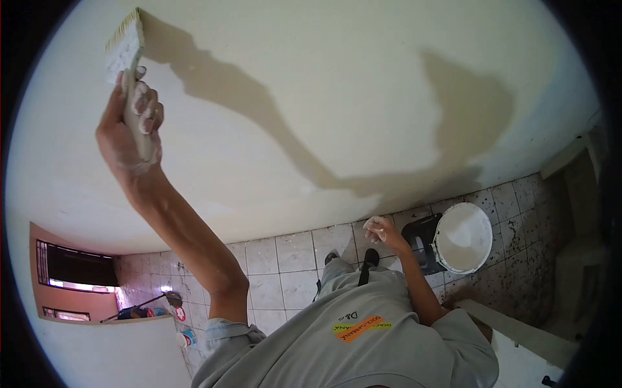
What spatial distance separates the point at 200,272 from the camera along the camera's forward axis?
0.224 meters

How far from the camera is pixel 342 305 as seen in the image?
33.1 cm

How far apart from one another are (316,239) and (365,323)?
1.216 meters

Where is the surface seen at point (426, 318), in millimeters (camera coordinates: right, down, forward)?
(248, 251, 317)

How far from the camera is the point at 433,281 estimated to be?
1132 mm

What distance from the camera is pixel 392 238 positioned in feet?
1.466

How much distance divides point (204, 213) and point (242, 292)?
0.440 metres

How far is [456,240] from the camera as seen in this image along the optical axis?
753 mm

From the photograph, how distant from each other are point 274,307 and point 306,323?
1.343 meters

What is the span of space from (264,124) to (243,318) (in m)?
0.325

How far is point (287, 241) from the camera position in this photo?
1541mm

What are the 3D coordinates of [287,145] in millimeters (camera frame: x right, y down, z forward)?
(-48, -114, 389)

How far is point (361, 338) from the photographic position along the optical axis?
212mm

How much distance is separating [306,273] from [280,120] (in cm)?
128.6

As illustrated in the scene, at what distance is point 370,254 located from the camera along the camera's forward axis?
50.60 inches

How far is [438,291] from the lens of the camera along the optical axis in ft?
3.587

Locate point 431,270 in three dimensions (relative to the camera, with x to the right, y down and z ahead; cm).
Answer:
(62.1, 35.4, 84.4)
